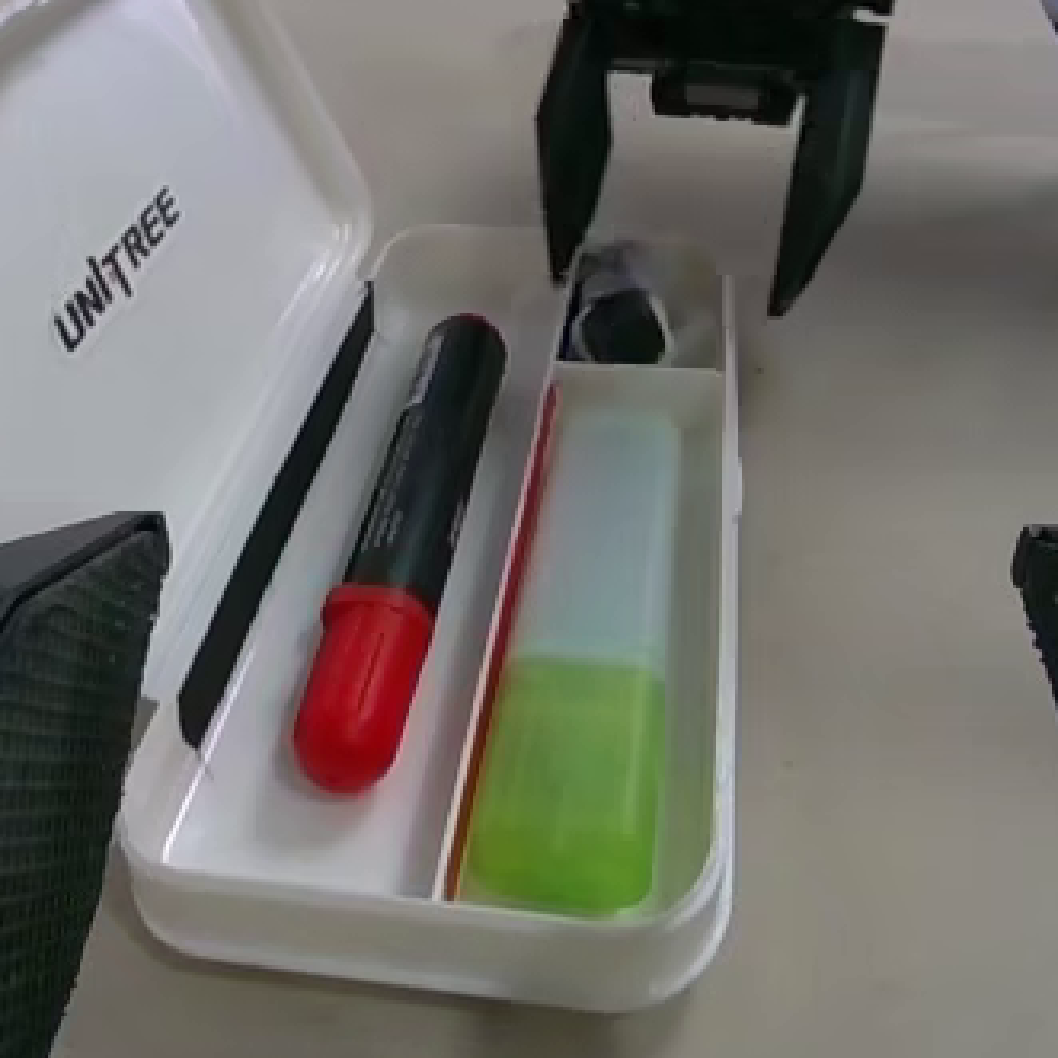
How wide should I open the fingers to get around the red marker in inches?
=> 0.6 in
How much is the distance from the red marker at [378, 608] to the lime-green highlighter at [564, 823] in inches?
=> 2.0 in
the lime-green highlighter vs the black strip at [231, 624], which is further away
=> the black strip
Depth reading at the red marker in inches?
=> 8.1 in
